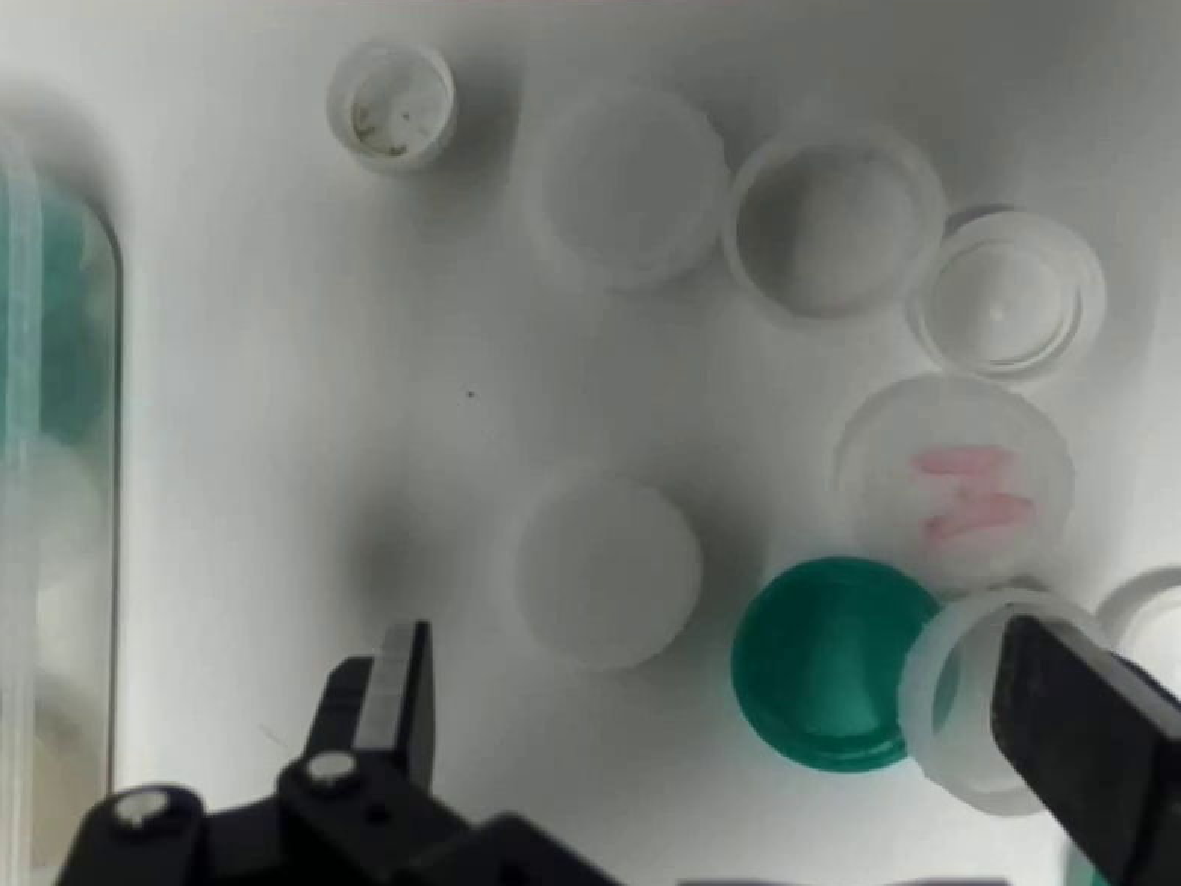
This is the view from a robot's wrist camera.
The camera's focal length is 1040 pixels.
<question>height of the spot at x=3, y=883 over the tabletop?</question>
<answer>about 4.4 cm</answer>
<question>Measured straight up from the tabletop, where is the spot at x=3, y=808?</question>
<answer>about 4.4 cm</answer>
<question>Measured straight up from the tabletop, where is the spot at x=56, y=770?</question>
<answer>about 1.5 cm</answer>
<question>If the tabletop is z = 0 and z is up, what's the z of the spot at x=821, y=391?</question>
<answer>about 0.0 cm</answer>
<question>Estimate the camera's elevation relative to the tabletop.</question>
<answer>about 21.2 cm</answer>
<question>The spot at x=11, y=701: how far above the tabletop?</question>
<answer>about 4.3 cm</answer>
